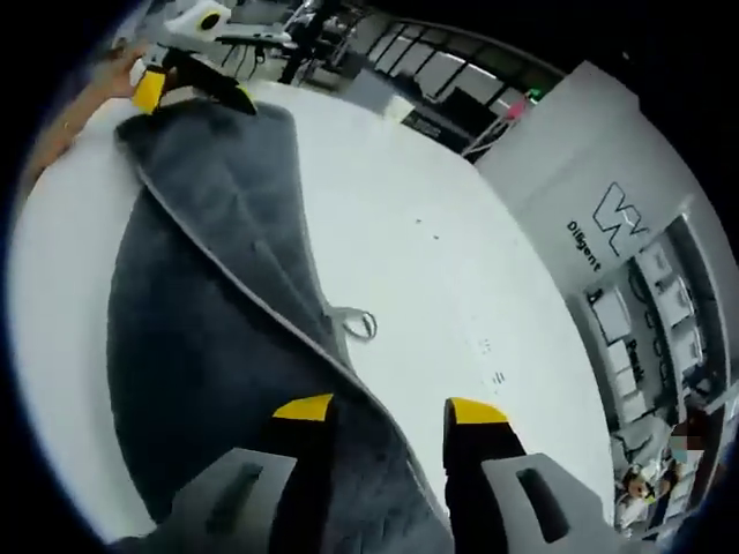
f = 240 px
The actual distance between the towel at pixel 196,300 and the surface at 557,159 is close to 262.1 cm.
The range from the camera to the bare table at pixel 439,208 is 39.7 cm.
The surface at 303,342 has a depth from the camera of 14.6 cm.
